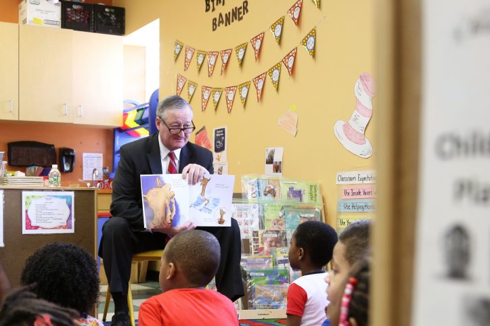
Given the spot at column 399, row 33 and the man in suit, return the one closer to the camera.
The spot at column 399, row 33.

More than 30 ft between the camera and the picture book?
No.

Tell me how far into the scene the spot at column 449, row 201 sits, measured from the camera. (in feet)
Around 7.1 ft.

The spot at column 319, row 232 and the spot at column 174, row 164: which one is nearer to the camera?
The spot at column 319, row 232.

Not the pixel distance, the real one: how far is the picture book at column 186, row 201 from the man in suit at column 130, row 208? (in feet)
Around 1.0 ft.

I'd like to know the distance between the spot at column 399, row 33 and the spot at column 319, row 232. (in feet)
Around 6.9 ft.

